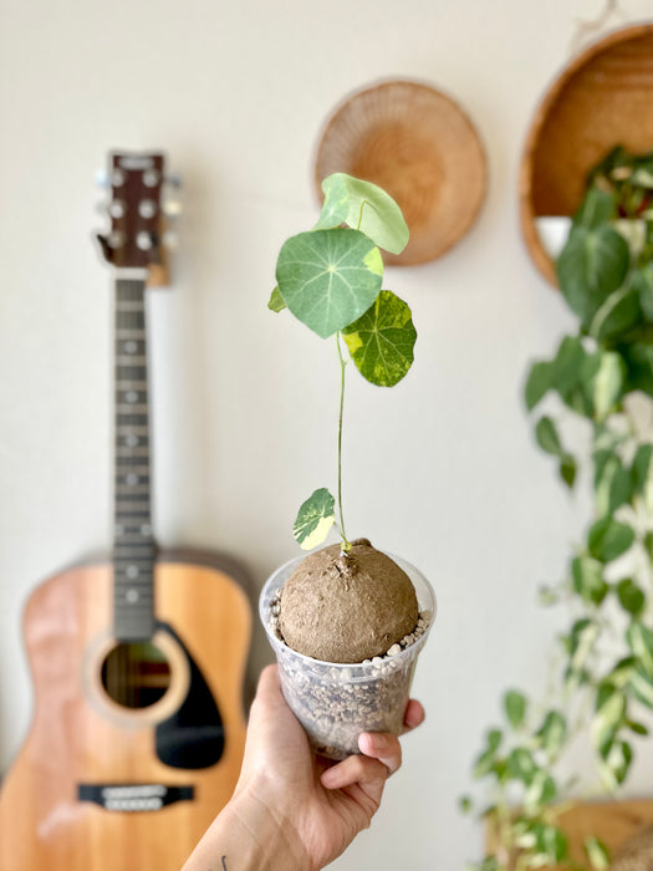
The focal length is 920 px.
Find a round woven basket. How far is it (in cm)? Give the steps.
Pixel: (411, 159)
Edge pixels: (353, 93), (468, 228)
Apparent size = √((468 − 353)² + (228 − 93)²) = 177 px
Physical size ≈ 22.0 cm
Depth = focal length × physical size / apparent size = 920 × 22.0 / 177 = 114.4 cm
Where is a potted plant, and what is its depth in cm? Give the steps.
Pixel: (345, 581)
Edge pixels: (340, 755), (350, 178)
Apparent size = √((350 − 340)² + (755 − 178)²) = 577 px
Physical size ≈ 36.3 cm
Depth = focal length × physical size / apparent size = 920 × 36.3 / 577 = 57.9 cm
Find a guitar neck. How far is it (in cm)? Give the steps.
Pixel: (131, 467)
Edge pixels: (131, 270), (133, 638)
Apparent size = √((133 − 131)² + (638 − 270)²) = 368 px
Physical size ≈ 44.5 cm
Depth = focal length × physical size / apparent size = 920 × 44.5 / 368 = 111.2 cm
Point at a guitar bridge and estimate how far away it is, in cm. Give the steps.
Pixel: (133, 796)
Edge pixels: (77, 795), (193, 796)
Apparent size = √((193 − 77)² + (796 − 795)²) = 116 px
Physical size ≈ 13.6 cm
Depth = focal length × physical size / apparent size = 920 × 13.6 / 116 = 107.9 cm
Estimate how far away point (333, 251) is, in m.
0.515
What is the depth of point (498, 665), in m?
1.288
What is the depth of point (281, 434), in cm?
113.4
